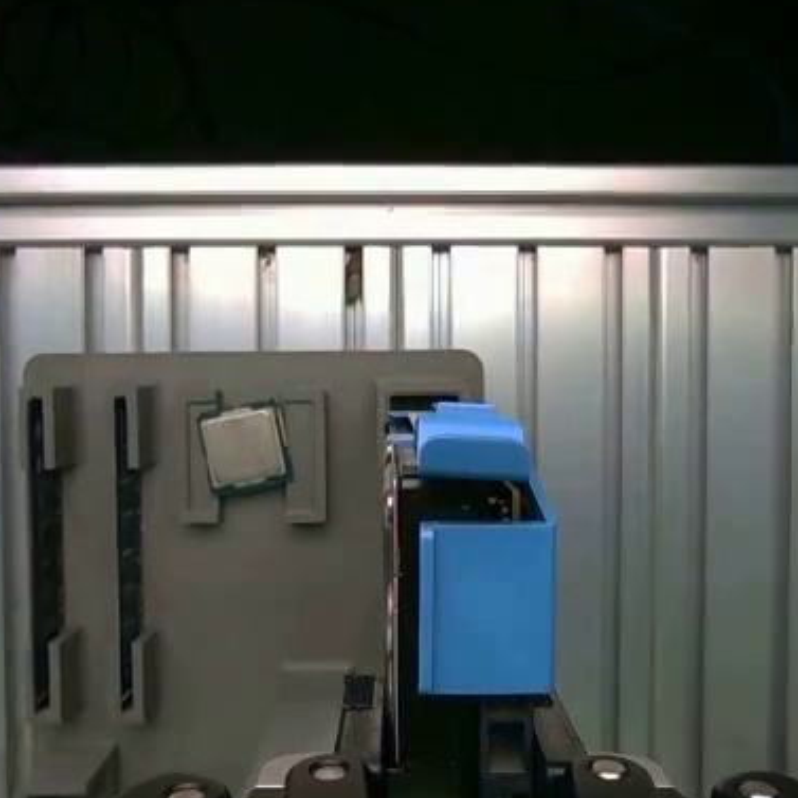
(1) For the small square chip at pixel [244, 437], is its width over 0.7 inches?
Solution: yes
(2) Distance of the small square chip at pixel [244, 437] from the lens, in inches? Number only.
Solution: 14.4
